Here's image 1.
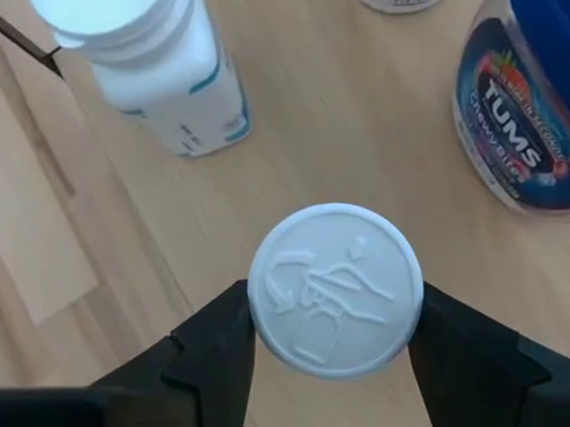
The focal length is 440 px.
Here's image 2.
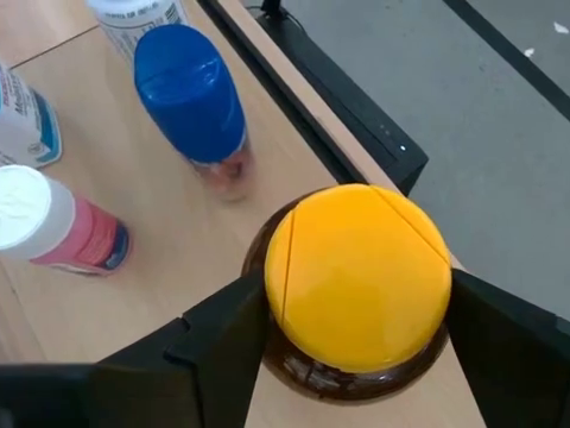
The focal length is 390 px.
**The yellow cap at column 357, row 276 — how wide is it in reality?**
0.047 meters

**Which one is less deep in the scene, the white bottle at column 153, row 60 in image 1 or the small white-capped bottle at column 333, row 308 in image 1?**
The small white-capped bottle

